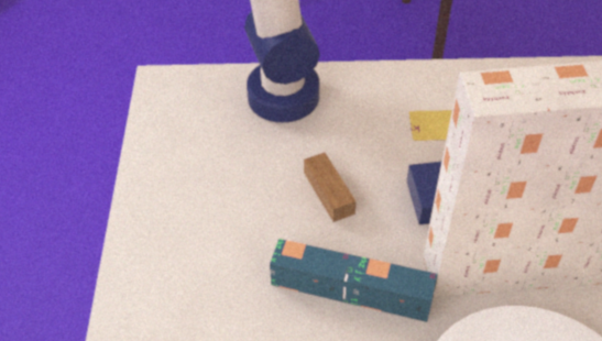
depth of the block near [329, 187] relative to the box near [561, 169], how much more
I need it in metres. 0.223
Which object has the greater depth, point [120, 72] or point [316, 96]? point [120, 72]
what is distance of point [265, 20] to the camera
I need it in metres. 0.950
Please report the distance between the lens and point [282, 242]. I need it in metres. 0.878
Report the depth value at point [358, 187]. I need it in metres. 0.988
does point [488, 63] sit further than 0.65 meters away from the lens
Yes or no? yes
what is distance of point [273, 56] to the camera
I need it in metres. 0.972
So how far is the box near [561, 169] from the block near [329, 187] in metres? 0.302
